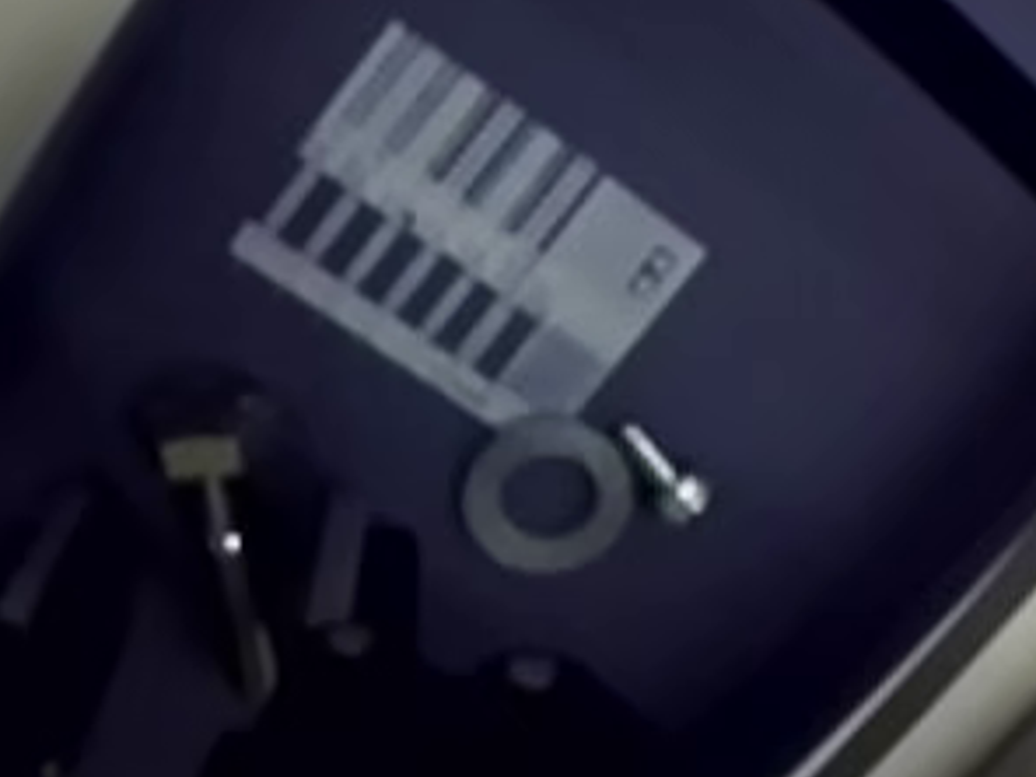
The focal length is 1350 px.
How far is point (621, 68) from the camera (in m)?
0.160
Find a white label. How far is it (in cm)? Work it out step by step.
Location: (453, 232)
Edges: (310, 134), (625, 356)
Size in pixels = sqrt((625 - 310)^2 + (356 - 134)^2) = 385 px
Real size: about 5.0 cm
Distance = focal length * real size / size in pixels = 1350 * 5.0 / 385 = 17.5 cm
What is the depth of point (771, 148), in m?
0.165
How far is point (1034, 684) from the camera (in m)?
0.215
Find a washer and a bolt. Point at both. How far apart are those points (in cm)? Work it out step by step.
Washer: pixel (540, 439), depth: about 17.7 cm
Bolt: pixel (680, 488), depth: about 17.8 cm
Difference across the image: about 2.0 cm
Depth difference = 17.8 - 17.7 = 0.1 cm
Distance = sqrt(difference across the image^2 + depth difference^2) = sqrt(2.0^2 + 0.1^2) = 2.0 cm
